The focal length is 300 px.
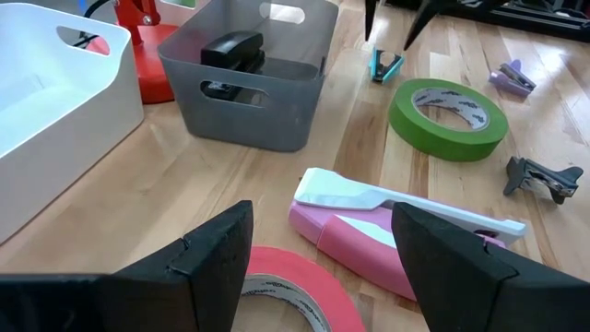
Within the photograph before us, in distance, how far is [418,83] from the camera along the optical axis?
14.21 inches

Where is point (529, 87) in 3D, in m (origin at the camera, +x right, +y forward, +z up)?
(0.328, 0.417, 0.115)

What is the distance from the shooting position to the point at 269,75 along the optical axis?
0.383 meters

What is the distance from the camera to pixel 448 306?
0.074 m

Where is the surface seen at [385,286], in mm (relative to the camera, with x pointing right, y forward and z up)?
(59, 197, -78)

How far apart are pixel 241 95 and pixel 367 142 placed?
0.138m

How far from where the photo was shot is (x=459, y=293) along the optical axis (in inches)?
2.76

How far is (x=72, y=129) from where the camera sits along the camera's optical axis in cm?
21.9

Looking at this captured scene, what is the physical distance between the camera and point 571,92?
449mm

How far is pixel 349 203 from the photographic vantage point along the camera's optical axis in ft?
0.684

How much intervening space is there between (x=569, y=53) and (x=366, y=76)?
1.516 feet

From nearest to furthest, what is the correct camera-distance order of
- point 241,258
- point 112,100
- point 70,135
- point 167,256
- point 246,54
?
point 167,256 → point 241,258 → point 70,135 → point 112,100 → point 246,54

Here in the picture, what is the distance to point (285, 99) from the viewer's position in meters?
0.233

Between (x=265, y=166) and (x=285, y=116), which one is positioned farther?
(x=265, y=166)

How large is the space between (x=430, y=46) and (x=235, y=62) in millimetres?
366

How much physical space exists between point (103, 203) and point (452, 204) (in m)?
0.291

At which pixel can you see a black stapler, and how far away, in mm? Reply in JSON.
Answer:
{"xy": [232, 50], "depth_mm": 311}

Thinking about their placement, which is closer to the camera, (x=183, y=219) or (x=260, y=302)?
(x=260, y=302)
